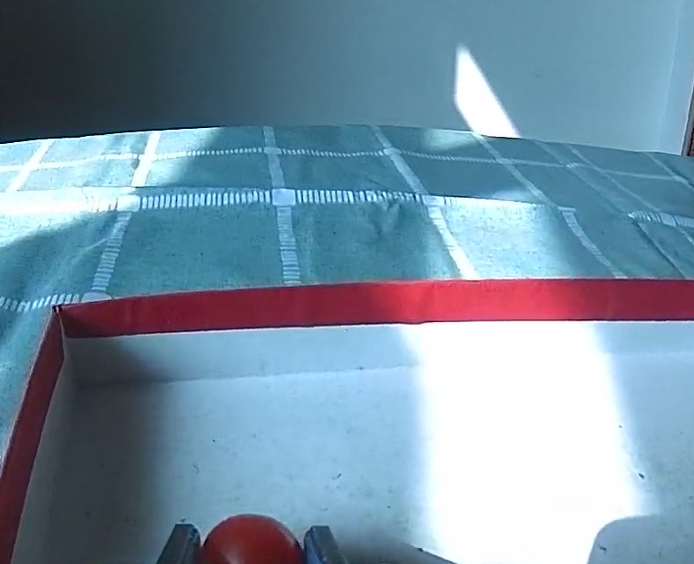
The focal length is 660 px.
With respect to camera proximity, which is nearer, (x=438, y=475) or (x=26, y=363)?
(x=438, y=475)

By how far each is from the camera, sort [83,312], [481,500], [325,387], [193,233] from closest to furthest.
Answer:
[481,500], [83,312], [325,387], [193,233]

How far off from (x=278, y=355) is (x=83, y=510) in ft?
0.31

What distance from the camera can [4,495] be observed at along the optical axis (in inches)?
5.76

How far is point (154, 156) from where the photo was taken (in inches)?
18.13

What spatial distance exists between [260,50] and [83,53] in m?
0.32

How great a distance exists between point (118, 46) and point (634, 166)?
863mm

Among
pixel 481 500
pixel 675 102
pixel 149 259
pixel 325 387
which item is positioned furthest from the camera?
pixel 675 102

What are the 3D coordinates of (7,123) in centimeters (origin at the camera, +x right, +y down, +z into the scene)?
(-63.3, -32.6, 111.8)

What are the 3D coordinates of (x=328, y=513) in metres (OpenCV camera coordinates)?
(-0.005, 0.069, 0.188)

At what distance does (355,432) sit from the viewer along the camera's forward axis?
0.724 ft

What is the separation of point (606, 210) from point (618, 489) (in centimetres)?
27.9

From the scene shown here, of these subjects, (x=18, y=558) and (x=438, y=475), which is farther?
(x=438, y=475)

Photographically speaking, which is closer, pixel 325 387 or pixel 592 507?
pixel 592 507

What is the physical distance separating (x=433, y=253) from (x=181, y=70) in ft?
2.79

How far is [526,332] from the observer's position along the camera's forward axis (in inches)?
10.40

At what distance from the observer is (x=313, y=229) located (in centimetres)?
36.4

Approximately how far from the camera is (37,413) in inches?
7.19

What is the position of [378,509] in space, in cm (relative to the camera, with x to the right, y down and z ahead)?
(1.0, 6.8, 19.1)

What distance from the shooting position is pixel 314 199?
15.62 inches

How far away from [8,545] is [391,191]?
0.33 metres

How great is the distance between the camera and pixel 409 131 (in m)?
0.56

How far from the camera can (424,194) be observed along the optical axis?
0.41 meters
